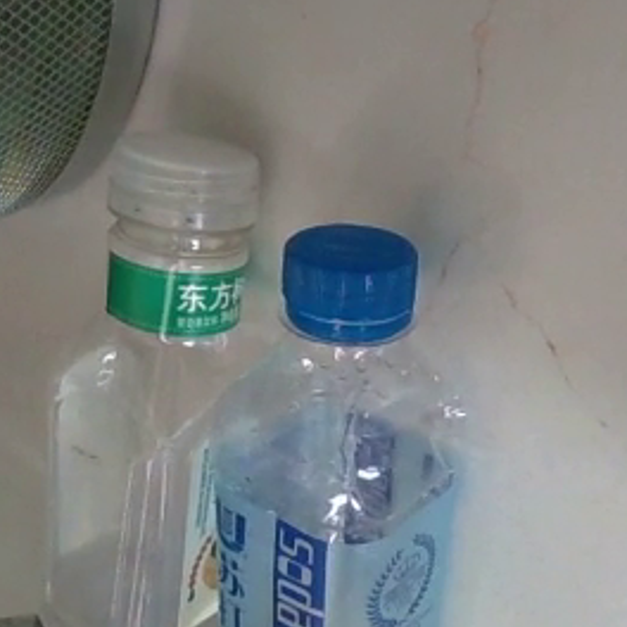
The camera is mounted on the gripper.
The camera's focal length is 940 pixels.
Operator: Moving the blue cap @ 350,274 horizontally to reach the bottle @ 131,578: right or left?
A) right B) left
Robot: B)
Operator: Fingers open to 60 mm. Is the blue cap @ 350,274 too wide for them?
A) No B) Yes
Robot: A)
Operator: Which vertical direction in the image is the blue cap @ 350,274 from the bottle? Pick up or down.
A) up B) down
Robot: A)
